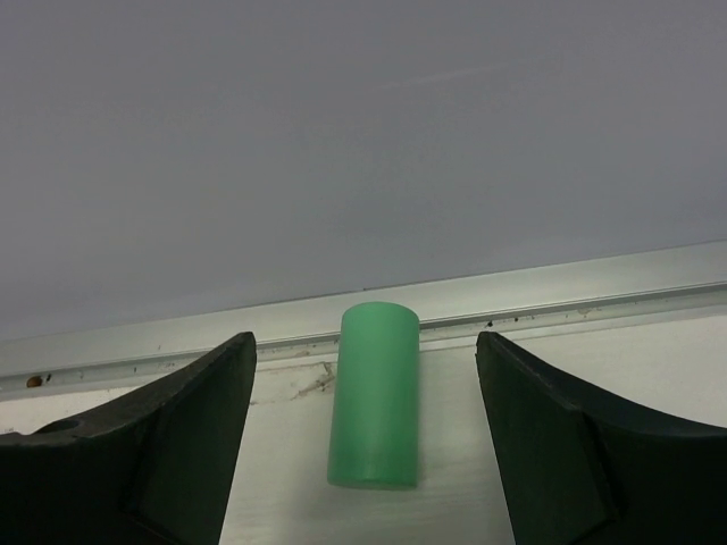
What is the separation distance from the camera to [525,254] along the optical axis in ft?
0.70

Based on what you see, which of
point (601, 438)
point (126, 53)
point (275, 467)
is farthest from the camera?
point (275, 467)

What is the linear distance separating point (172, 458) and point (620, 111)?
0.574ft

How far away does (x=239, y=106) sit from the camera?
0.15 metres

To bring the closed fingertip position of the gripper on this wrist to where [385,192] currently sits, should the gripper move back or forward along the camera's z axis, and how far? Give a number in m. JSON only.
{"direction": "forward", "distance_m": 0.035}

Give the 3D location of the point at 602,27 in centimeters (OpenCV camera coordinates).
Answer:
(7.0, -7.6, 13.4)

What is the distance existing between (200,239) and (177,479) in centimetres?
13.2

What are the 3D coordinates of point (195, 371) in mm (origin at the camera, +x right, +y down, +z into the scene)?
(-42, 22, 106)

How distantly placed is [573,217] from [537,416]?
0.13m

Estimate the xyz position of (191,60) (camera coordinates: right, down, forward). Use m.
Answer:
(-0.055, -0.067, 0.134)

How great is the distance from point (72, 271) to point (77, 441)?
18.5 centimetres

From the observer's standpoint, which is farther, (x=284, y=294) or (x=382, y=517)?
(x=284, y=294)

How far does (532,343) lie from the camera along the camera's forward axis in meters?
0.16

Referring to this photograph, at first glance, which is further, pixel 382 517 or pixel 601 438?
pixel 382 517

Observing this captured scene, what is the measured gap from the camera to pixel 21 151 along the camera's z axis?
0.516 ft

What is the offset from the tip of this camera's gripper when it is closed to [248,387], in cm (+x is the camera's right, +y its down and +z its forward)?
(-3.8, 1.6, -0.9)

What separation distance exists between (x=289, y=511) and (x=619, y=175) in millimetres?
180

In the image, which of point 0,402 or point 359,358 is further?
point 0,402

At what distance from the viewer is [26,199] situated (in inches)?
6.91

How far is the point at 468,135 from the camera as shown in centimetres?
16.4

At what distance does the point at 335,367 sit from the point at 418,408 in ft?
0.12

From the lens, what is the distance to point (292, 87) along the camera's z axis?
0.14 meters

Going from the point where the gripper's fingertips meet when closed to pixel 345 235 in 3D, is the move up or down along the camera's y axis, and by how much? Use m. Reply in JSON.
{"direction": "up", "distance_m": 0.038}

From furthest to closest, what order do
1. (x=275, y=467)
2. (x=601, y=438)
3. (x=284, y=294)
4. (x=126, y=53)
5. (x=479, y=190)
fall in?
(x=284, y=294)
(x=479, y=190)
(x=275, y=467)
(x=126, y=53)
(x=601, y=438)

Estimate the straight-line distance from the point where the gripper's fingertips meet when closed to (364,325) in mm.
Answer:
10

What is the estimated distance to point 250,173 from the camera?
0.564ft

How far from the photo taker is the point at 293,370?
0.577 feet
